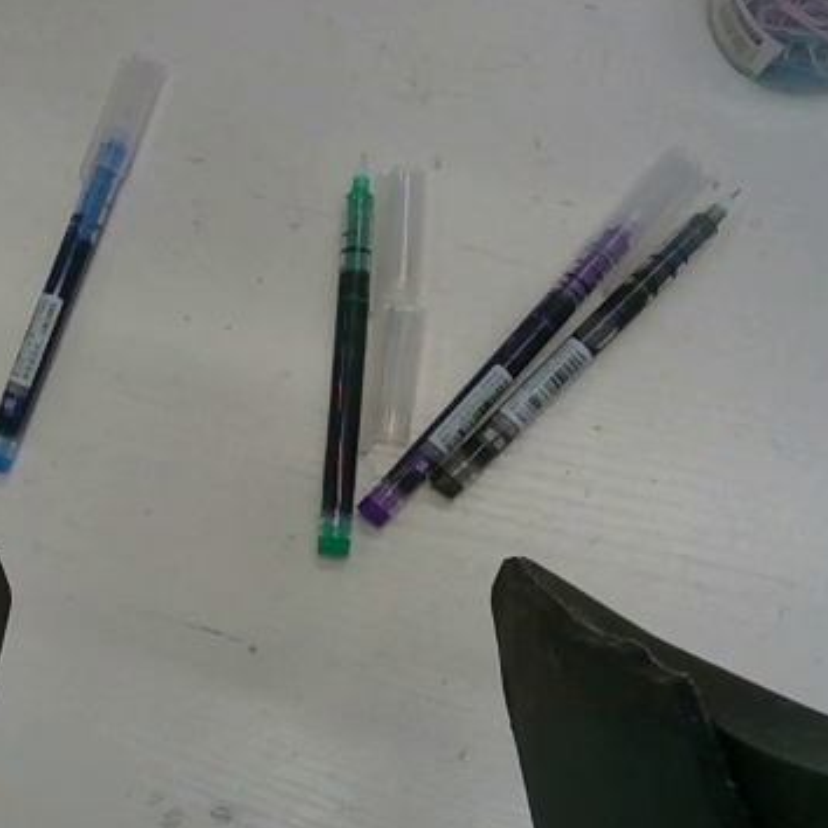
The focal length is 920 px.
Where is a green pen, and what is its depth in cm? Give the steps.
Position in the image: (340, 473)
Opposite edges: (333, 558), (365, 159)
Size in the image = √((365 - 333)² + (558 - 159)²) = 400 px
Physical size ≈ 12.5 cm
Depth = focal length × physical size / size in the image = 920 × 12.5 / 400 = 28.8 cm
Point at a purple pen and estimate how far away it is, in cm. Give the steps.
Position in the image: (672, 185)
Opposite edges: (360, 512), (694, 159)
Size in the image = √((694 - 360)² + (512 - 159)²) = 486 px
Physical size ≈ 14.6 cm
Depth = focal length × physical size / size in the image = 920 × 14.6 / 486 = 27.6 cm
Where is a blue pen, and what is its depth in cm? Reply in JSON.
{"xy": [141, 76], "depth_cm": 30.3}
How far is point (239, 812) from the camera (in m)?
0.267
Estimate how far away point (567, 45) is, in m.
0.283
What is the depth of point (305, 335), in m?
0.283
